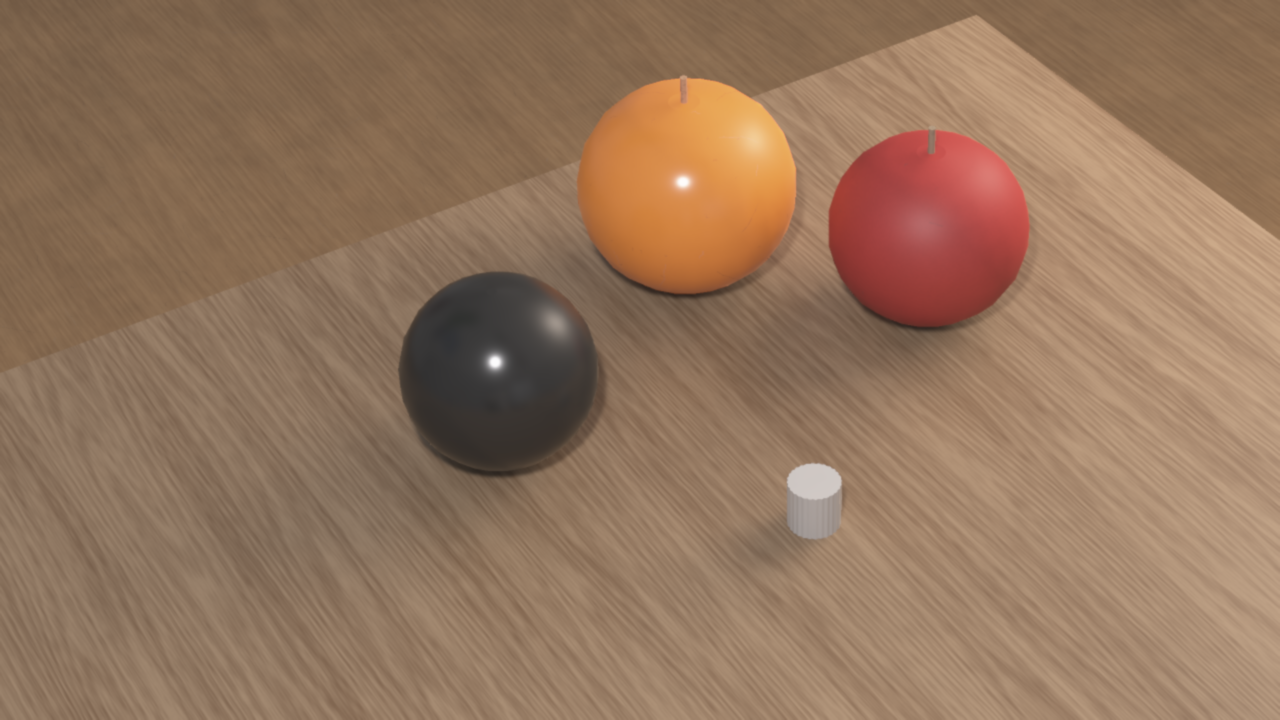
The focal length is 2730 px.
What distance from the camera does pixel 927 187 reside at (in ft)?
3.06

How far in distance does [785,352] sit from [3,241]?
52.82 inches

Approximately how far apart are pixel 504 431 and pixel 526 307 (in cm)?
4.1

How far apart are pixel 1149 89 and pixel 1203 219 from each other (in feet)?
4.28

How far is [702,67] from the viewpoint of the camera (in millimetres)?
2343

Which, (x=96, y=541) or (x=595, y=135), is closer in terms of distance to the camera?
(x=96, y=541)

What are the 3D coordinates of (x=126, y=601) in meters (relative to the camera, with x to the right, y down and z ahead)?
(-0.165, 0.078, 0.879)

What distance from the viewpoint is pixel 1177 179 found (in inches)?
40.89

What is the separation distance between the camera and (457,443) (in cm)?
89.0

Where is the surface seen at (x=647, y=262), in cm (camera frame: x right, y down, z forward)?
(0.3, -3.4, 96.1)

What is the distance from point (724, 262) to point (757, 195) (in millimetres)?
27

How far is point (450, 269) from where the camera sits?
101.0cm

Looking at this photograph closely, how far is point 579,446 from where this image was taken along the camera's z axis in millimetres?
930

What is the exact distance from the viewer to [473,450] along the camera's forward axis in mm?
891

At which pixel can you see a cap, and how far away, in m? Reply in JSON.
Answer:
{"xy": [814, 501], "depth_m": 0.880}

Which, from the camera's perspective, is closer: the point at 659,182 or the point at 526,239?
the point at 659,182

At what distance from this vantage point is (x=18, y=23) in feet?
7.99
